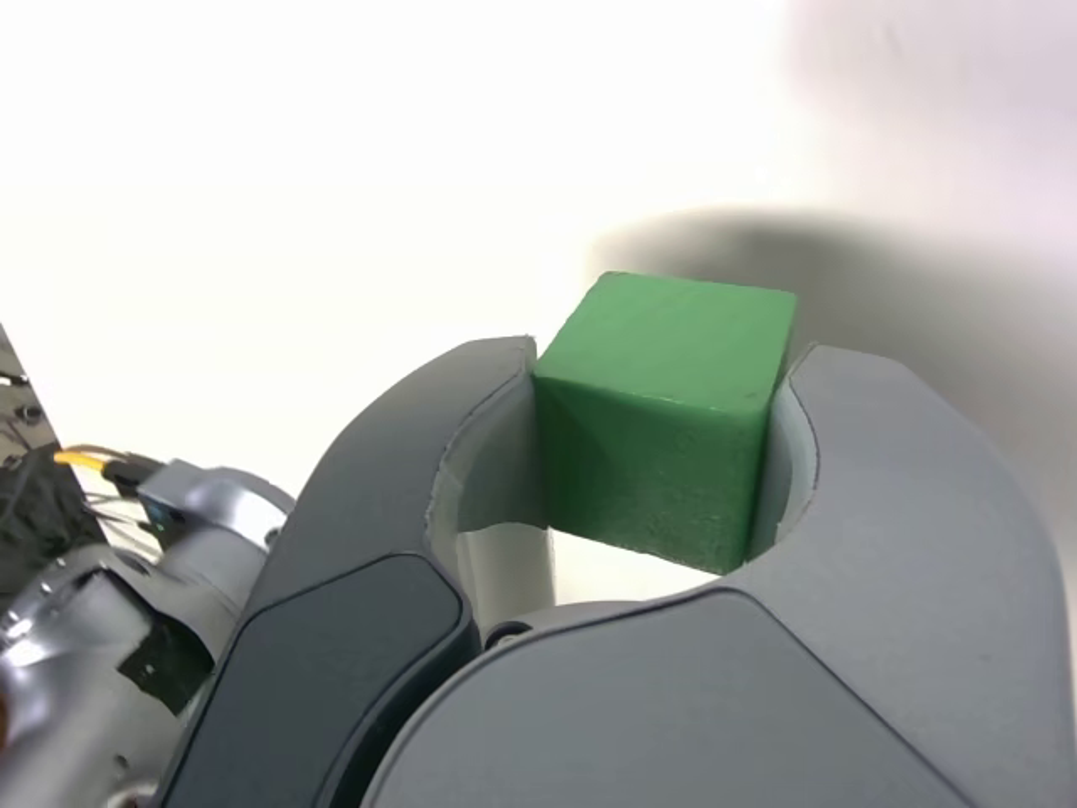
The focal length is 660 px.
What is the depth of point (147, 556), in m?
0.47
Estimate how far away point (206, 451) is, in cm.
37.4
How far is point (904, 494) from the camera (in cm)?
7.3
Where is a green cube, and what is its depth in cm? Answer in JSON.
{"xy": [657, 379], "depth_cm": 10.5}
